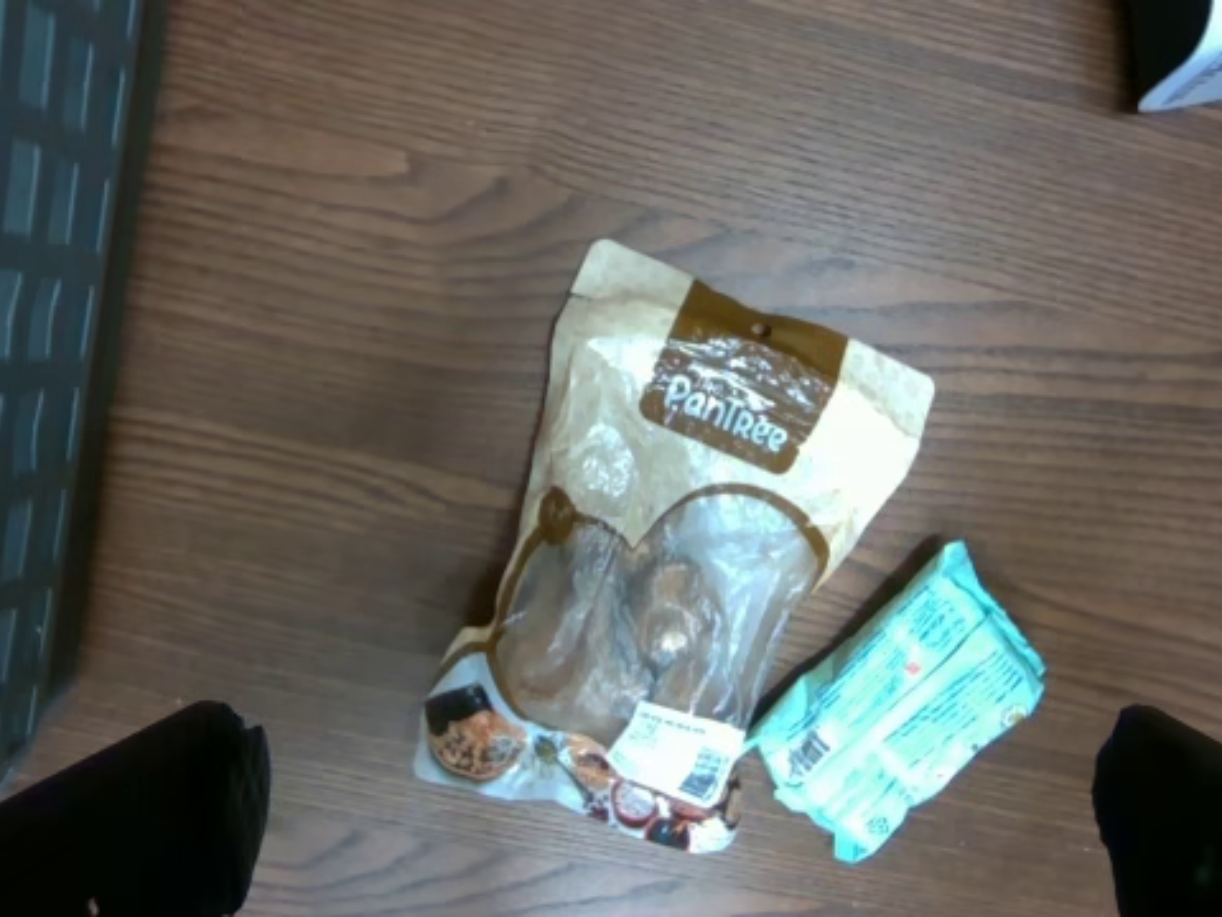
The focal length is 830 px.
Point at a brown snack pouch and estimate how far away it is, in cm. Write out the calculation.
Pixel: (731, 421)
Edge pixels: (567, 806), (765, 317)
Size in the image = √((765 - 567)² + (806 - 317)²) = 528 px
Physical size ≈ 21.5 cm
Depth = focal length × physical size / size in the image = 830 × 21.5 / 528 = 33.8 cm
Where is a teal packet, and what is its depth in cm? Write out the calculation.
Pixel: (917, 691)
Edge pixels: (789, 807), (1005, 613)
Size in the image = √((1005 - 789)² + (807 - 613)²) = 290 px
Physical size ≈ 12.2 cm
Depth = focal length × physical size / size in the image = 830 × 12.2 / 290 = 34.9 cm
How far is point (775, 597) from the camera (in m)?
0.340
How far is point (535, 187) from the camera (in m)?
0.336
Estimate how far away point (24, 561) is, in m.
0.274
